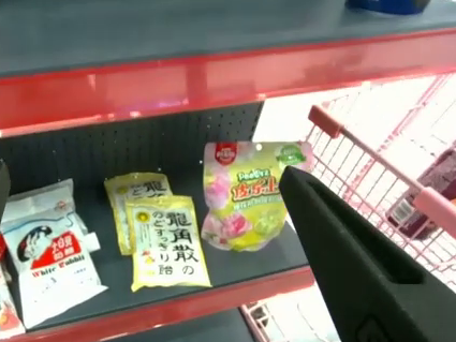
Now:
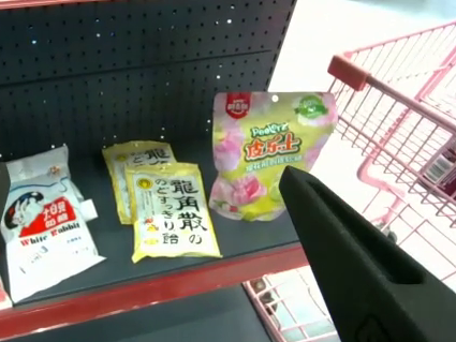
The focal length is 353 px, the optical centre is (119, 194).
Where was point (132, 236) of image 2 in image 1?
[131, 267]
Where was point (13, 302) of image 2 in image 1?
[26, 328]
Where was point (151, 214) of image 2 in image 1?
[149, 247]
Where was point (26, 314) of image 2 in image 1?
[37, 339]
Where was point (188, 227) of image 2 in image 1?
[181, 259]
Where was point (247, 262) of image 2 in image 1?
[236, 289]
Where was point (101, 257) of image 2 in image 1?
[104, 287]
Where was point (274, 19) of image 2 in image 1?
hidden
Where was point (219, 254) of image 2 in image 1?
[209, 284]
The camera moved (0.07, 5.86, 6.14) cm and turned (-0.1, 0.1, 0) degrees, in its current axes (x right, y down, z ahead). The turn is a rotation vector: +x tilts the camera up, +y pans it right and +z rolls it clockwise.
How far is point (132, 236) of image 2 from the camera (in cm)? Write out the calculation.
Same point in image 1: (131, 267)
Lens distortion: small
Corrected for the turn = (131, 267) rotated by (0.1, -0.1, 0) degrees = (130, 266)
Parallax in y = 266 - 236 = 30 px
Pixels from centre = 266 - 194 = 72 px
Depth = (focal length × move down - pixels from centre × move ahead) / parallax = (353 × 5.86 - 72 × 6.14) / 30 = (2068.58 - 442.08) / 30 = 1626.5 / 30 = 54.2 cm
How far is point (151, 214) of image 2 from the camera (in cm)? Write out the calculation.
Same point in image 1: (149, 247)
Lens distortion: small
Corrected for the turn = (149, 247) rotated by (0.1, -0.1, 0) degrees = (148, 246)
Parallax in y = 246 - 214 = 32 px
Pixels from centre = 246 - 194 = 52 px
Depth = (focal length × move down - pixels from centre × move ahead) / parallax = (353 × 5.86 - 52 × 6.14) / 32 = (2068.58 - 319.28) / 32 = 1749.3 / 32 = 54.7 cm
